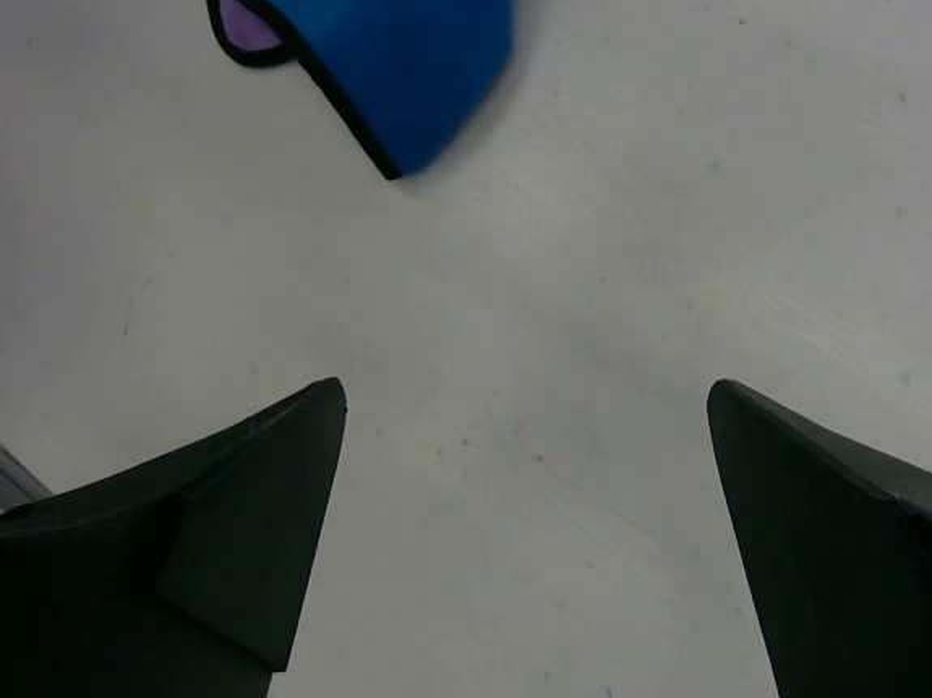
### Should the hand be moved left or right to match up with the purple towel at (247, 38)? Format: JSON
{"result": "left"}

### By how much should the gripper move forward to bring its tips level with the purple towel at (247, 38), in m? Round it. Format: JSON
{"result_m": 0.28}

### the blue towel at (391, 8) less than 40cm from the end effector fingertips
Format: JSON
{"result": true}

